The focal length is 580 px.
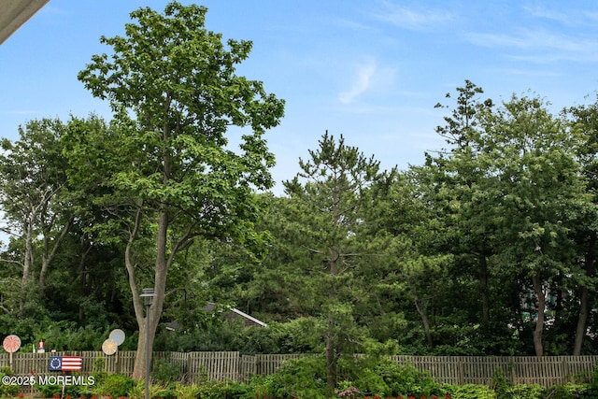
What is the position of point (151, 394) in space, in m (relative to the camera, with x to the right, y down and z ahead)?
(-4.79, 6.36, 18.83)

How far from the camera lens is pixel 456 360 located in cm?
2239

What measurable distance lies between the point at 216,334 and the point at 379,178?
10.0 meters

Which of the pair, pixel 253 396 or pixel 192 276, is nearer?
pixel 253 396

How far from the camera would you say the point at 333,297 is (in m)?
17.0

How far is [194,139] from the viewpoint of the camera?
20.4m

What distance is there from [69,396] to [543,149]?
63.6ft

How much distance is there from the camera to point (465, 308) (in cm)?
2608

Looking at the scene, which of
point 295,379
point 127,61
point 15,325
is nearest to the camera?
point 295,379

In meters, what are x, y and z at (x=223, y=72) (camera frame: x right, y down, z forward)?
(-2.84, -4.80, 21.83)

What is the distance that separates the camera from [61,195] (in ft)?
84.7

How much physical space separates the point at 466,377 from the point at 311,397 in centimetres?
836

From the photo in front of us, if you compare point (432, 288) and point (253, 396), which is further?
point (432, 288)

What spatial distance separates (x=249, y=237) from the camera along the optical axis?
21.3 metres

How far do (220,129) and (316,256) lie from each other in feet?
23.4

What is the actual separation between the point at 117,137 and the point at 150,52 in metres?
3.61

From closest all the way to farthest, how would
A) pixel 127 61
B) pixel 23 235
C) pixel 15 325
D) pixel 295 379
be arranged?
pixel 295 379 → pixel 127 61 → pixel 15 325 → pixel 23 235

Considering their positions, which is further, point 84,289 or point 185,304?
point 84,289

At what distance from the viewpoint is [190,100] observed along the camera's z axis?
20.7 metres

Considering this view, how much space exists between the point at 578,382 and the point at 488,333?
3.94 m

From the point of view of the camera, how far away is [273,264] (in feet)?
71.3

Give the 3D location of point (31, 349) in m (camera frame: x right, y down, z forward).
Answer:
(-10.19, 5.73, 22.02)

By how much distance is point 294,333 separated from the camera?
872 inches
